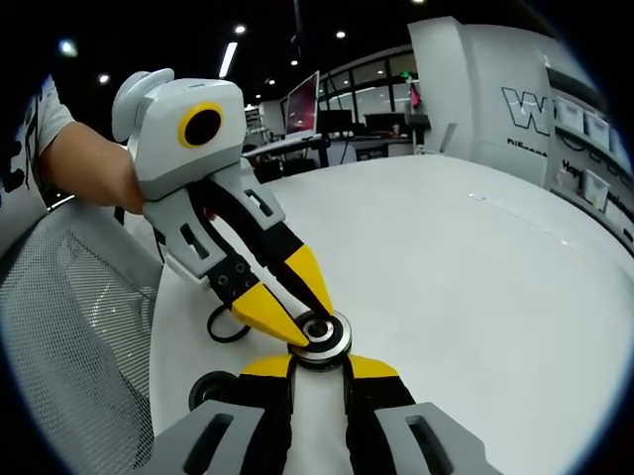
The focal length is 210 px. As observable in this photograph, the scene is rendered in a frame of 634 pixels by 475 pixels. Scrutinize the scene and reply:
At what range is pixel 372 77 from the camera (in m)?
2.652

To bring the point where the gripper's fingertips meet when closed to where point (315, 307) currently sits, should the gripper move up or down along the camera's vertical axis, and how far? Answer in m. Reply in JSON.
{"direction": "up", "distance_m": 0.026}

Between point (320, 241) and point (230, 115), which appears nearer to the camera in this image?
point (230, 115)

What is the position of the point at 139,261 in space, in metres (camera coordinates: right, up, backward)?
(-0.259, -0.014, -0.220)

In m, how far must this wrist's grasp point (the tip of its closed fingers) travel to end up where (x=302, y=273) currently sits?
0.051

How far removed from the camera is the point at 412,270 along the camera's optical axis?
0.190 meters

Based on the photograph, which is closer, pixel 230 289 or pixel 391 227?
pixel 230 289

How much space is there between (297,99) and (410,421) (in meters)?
0.907

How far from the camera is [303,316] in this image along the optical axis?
137mm

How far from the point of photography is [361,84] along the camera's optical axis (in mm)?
2931

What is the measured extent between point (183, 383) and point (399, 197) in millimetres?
414

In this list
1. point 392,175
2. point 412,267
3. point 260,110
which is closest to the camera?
point 412,267

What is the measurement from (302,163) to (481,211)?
2.315m

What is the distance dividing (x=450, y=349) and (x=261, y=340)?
13.8 cm

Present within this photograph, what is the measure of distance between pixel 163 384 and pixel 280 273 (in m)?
0.135

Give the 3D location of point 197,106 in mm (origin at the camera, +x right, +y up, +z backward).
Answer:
(-60, 73, -72)

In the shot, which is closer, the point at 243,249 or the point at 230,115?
the point at 230,115

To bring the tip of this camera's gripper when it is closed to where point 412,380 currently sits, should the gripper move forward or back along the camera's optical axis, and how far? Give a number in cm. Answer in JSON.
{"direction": "back", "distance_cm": 2.3}

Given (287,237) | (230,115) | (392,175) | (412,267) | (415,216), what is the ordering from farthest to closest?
(392,175) → (415,216) → (412,267) → (287,237) → (230,115)

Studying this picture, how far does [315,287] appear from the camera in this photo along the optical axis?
12.9 centimetres

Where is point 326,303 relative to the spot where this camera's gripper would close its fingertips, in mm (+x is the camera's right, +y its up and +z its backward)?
(1, 29, -4)

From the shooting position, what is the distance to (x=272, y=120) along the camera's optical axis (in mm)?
4176

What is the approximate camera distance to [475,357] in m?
0.101

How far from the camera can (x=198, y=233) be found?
0.107 m

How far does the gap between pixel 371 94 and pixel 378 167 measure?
3.512 meters

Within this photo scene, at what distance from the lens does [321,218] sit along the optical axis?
31.8cm

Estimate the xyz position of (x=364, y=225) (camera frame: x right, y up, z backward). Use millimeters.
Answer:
(62, 37, -282)
